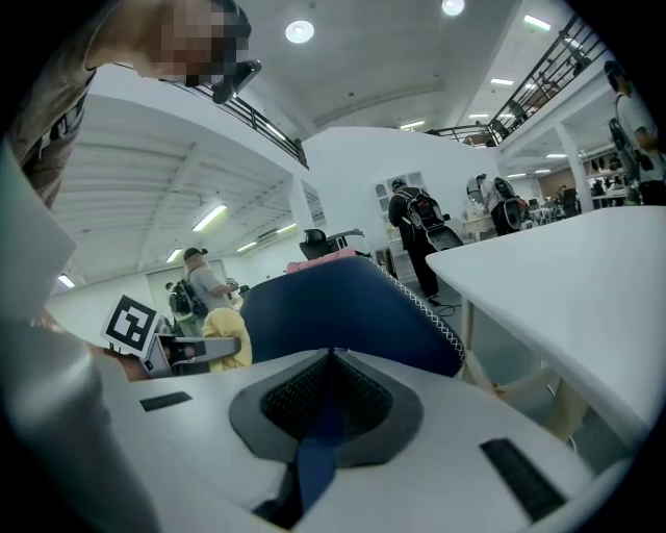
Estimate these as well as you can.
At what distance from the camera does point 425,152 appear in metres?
2.45
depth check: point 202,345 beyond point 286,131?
No.
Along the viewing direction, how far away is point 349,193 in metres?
2.95
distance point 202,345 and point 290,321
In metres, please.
0.15
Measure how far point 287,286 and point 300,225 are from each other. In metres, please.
2.39
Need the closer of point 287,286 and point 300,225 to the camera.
point 287,286
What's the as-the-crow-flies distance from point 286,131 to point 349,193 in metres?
3.50
